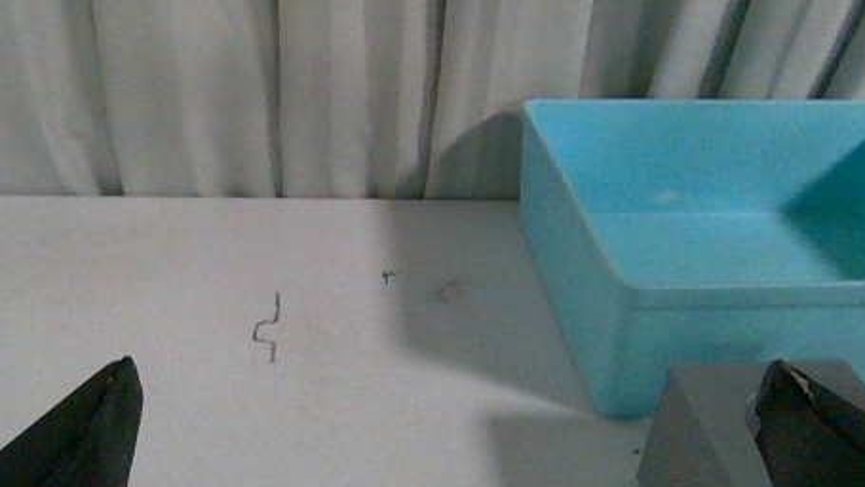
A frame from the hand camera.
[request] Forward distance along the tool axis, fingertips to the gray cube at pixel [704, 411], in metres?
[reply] 0.167 m
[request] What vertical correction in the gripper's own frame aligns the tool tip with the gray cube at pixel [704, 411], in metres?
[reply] Down by 0.176 m
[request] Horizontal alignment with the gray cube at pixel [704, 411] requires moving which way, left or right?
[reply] Right
